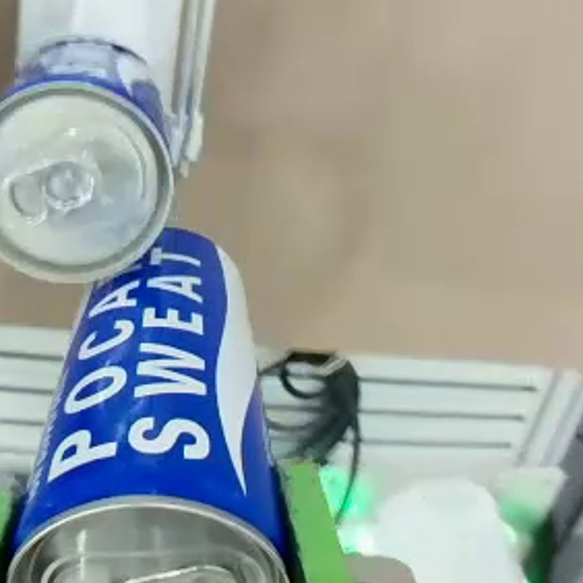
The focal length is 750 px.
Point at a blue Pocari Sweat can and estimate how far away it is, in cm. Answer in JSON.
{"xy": [147, 418], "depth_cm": 12.9}
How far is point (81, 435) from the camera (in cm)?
12.8
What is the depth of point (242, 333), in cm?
17.5
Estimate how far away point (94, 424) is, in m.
0.130
